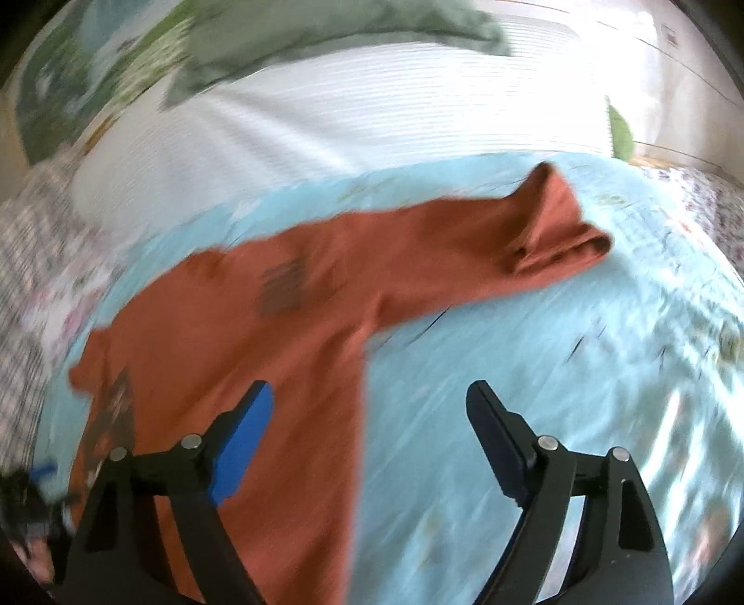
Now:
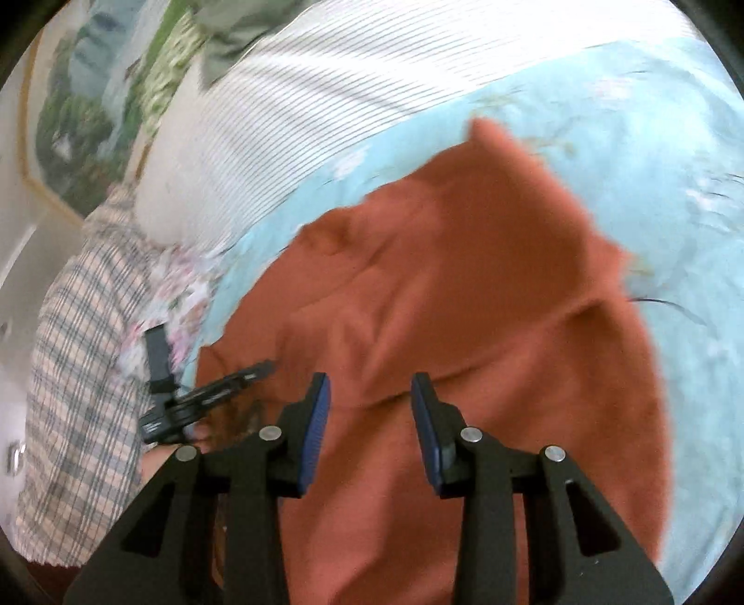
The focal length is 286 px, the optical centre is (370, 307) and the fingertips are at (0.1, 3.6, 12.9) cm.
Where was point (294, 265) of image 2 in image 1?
[177, 281]
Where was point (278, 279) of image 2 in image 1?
[163, 289]
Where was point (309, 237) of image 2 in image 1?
[195, 262]
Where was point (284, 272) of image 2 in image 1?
[169, 285]
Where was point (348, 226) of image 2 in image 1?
[221, 262]
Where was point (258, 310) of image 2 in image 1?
[142, 310]
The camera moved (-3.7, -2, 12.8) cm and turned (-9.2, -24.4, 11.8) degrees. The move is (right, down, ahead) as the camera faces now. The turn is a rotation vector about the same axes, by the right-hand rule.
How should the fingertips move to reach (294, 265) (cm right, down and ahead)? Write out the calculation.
Same point in image 1: (177, 281)
Lens distortion: too large to triangulate
Depth by eye ≈ 35.0 cm
Right of the camera ≈ -9.6 cm
Down from the camera ≈ -5.4 cm
Offset = (right, down, depth) - fingertips = (-9.6, -5.4, 35.0) - (0.1, 3.6, 12.9) = (-9.7, -9.0, 22.1) cm
Would the fingertips close on that exact spot? no
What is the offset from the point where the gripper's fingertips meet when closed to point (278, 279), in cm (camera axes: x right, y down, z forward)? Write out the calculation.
Same point in image 1: (163, 289)
Lens distortion: too large to triangulate
Depth by eye ≈ 35.6 cm
Right of the camera ≈ -11.9 cm
Down from the camera ≈ -3.6 cm
Offset = (right, down, depth) - fingertips = (-11.9, -3.6, 35.6) - (0.1, 3.6, 12.9) = (-12.0, -7.2, 22.7) cm
Would the fingertips close on that exact spot? no
